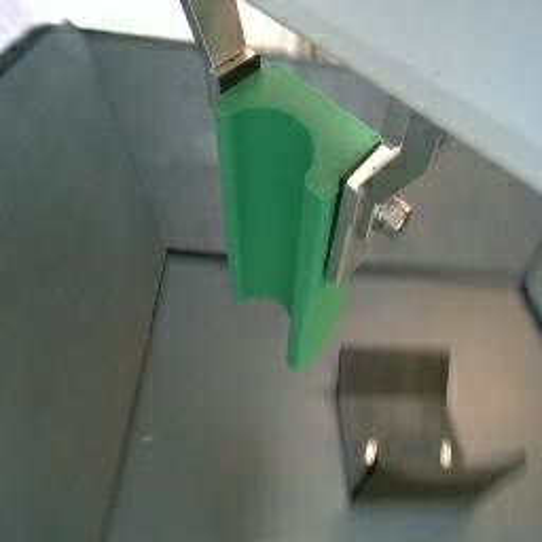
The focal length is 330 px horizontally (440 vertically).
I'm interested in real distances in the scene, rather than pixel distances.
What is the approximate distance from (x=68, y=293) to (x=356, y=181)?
0.281 metres

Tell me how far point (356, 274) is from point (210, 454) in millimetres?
261

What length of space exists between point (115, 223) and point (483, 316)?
1.538 ft

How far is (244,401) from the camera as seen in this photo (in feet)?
1.113

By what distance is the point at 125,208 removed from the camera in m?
0.387

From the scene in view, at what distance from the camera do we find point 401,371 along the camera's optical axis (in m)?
0.348

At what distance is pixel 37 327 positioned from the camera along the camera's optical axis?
264mm

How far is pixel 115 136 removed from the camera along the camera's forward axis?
40.9 centimetres

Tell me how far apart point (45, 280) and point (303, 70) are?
1.163 ft

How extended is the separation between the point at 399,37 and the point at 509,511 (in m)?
0.373

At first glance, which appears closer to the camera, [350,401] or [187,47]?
[350,401]

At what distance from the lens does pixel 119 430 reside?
0.975ft

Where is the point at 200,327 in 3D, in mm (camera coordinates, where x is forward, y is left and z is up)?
(382, 74, -46)

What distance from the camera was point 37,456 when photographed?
23.8 cm

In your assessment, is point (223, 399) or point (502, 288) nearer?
point (223, 399)

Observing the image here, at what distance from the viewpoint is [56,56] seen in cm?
36.7

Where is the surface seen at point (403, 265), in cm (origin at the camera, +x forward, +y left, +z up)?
(45.7, -19.1, 0.8)

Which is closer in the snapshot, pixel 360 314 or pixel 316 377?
pixel 316 377

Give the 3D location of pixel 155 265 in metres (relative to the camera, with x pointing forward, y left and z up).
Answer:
(0.402, 0.132, 0.007)

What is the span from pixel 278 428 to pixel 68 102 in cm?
34.5

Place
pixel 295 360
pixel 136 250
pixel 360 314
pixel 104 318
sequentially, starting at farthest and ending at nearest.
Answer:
pixel 360 314, pixel 136 250, pixel 104 318, pixel 295 360

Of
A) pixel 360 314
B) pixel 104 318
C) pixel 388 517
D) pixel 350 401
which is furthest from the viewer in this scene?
pixel 360 314

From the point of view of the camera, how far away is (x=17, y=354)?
9.71 inches
